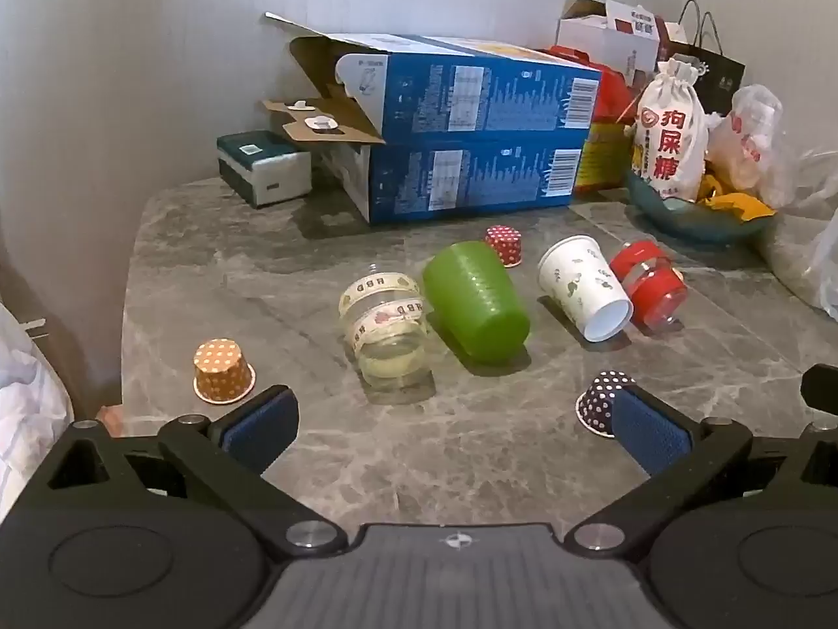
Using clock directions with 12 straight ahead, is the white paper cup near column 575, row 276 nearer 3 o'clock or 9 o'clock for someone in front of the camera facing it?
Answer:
9 o'clock
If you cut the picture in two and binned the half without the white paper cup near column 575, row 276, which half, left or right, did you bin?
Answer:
left
